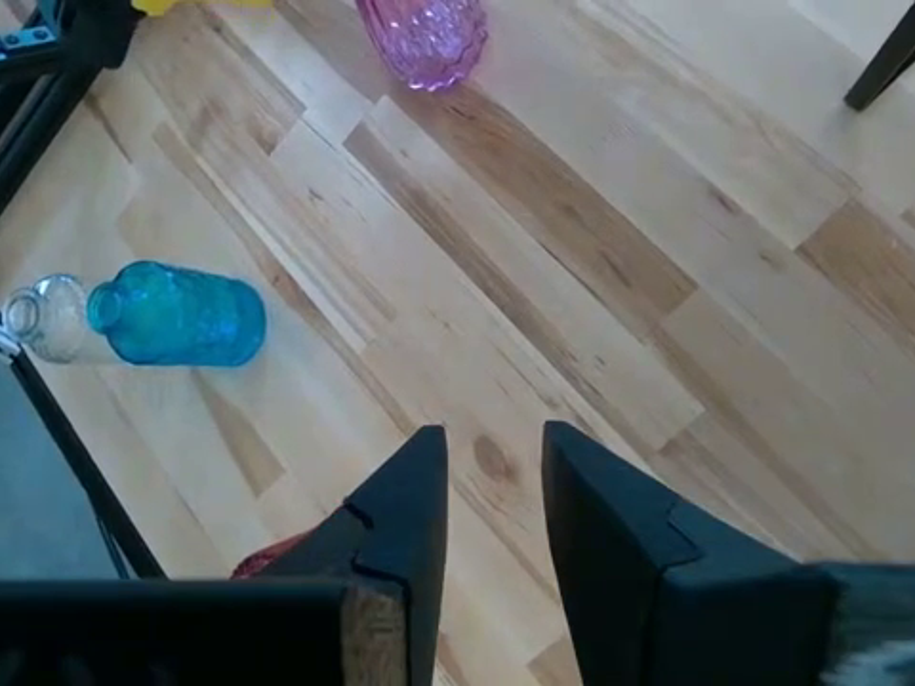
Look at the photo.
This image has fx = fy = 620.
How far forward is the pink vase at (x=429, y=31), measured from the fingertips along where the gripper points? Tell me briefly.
12.0 in more.

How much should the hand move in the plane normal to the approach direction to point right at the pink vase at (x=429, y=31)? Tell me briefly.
Approximately 0.6 in left and 3.9 in up.

